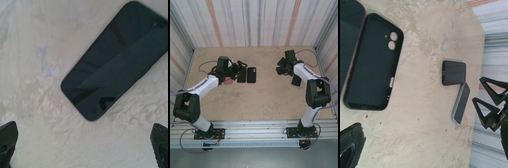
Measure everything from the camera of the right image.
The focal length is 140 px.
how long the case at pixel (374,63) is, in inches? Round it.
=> approx. 6 inches
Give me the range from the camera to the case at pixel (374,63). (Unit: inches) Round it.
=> approx. 9 inches
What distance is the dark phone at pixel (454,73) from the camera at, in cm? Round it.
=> approx. 46 centimeters
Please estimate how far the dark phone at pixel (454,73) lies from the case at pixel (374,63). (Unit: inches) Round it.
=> approx. 11 inches
